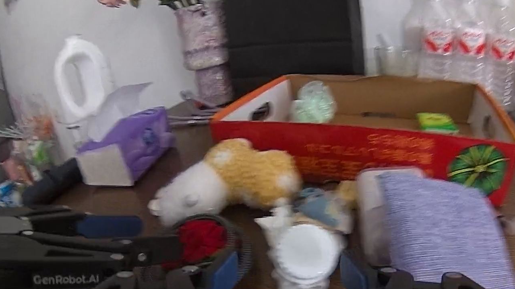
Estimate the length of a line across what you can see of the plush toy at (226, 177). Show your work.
True size ≈ 13.2 cm
Edge pixels: (160, 188), (295, 166)
Apparent size = √((295 − 160)² + (188 − 166)²) = 137 px
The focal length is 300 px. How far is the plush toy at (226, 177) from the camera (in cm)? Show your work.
Distance = focal length × true size / apparent size = 300 × 13.2 / 137 = 28.9 cm
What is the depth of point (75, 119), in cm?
42.4
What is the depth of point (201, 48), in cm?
57.5
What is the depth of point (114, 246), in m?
0.140
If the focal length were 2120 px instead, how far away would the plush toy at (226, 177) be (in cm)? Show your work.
Distance = focal length × true size / apparent size = 2120 × 13.2 / 137 = 204.3 cm
